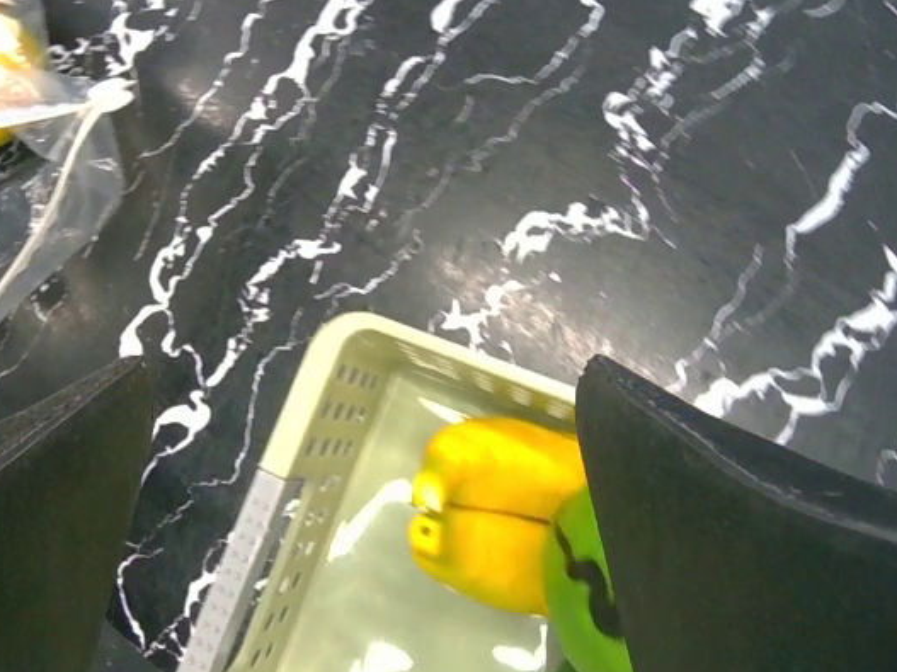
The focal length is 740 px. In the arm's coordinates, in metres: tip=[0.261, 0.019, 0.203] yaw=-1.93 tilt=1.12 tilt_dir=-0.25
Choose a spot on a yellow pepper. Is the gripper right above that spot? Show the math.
Yellow pepper: pixel (492, 516)
Where the gripper would land: (449, 417)
Error right in the image ≈ 0.019 m
Error up in the image ≈ -0.039 m
Image right, in the arm's axes = (cos(yaw), sin(yaw)) = (cos(-1.93), sin(-1.93)) = (-0.352, -0.936)
Image up, in the arm's axes = (-sin(yaw), cos(yaw)) = (0.936, -0.352)
Move = error right · image right + error up · image up = 0.019 · (-0.352, -0.936) + (-0.039) · (0.936, -0.352) = (-0.043, -0.004) m
Target = tip + move = (0.261, 0.019) + (-0.043, -0.004) = (0.218, 0.015) m
Distance to move = √((-0.043)² + (-0.004)²) = 0.043 m
Lined up (within 0.02 m)? 0.043 ≥ 0.02, so no
